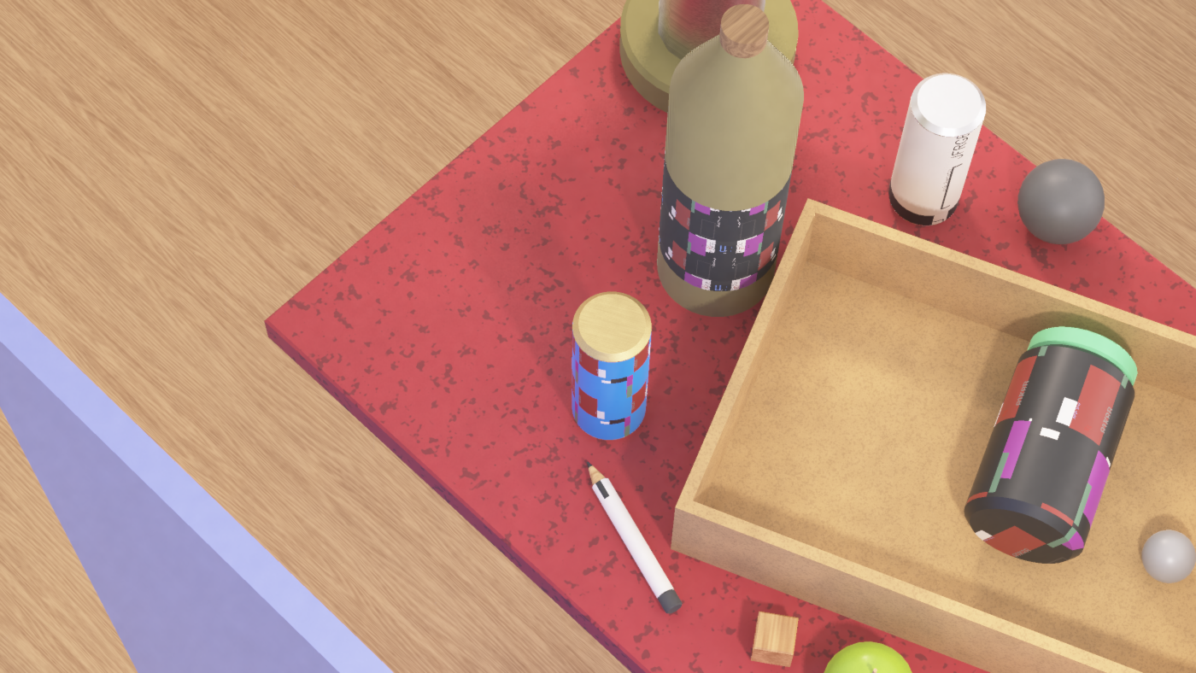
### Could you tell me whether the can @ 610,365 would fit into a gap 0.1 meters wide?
Yes.

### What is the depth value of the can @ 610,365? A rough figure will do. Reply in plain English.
Along the camera's viewing axis, the can @ 610,365 is 1.5 meters out.

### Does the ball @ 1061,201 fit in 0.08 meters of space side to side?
Yes.

